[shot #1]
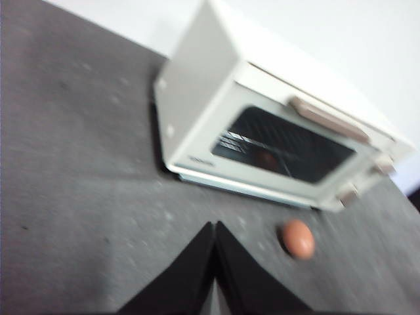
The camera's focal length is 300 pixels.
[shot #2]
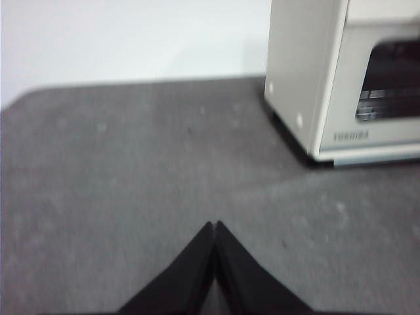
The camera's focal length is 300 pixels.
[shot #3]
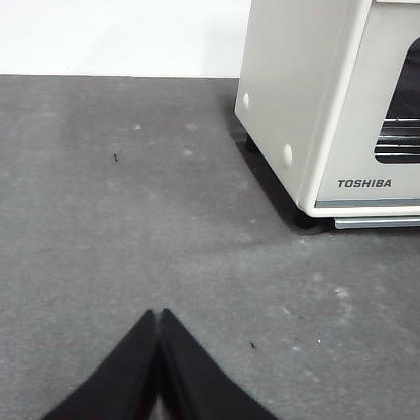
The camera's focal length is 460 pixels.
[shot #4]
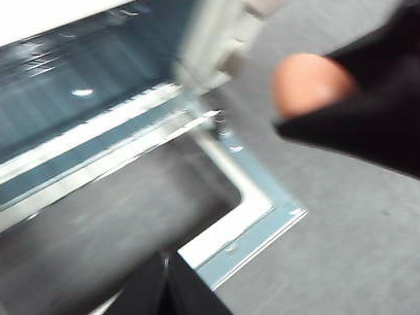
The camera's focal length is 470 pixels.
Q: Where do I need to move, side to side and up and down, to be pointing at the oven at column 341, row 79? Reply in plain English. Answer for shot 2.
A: 4.9 in right and 1.6 in up should do it.
